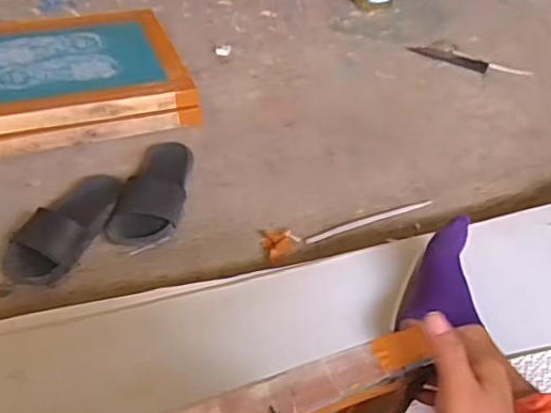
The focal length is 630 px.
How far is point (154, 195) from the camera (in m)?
1.137
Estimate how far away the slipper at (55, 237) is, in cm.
111.6
